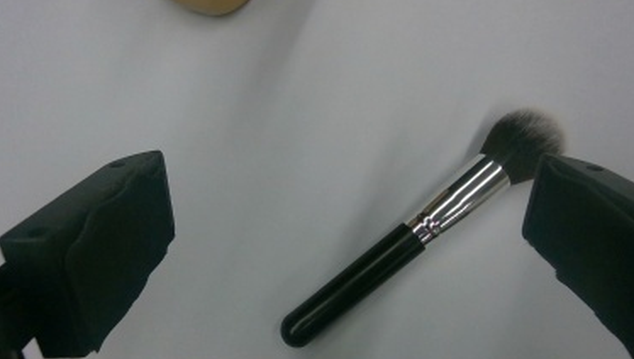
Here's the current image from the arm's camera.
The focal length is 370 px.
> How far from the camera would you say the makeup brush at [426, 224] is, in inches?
Approx. 6.8 inches
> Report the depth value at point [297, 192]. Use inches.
Approx. 7.8 inches
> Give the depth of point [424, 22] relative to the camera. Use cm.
Approx. 20.4 centimeters
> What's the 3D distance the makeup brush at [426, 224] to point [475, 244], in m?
Approx. 0.033 meters
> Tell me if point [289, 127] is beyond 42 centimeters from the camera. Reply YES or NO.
NO
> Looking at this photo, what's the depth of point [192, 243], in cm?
Approx. 19.9 centimeters
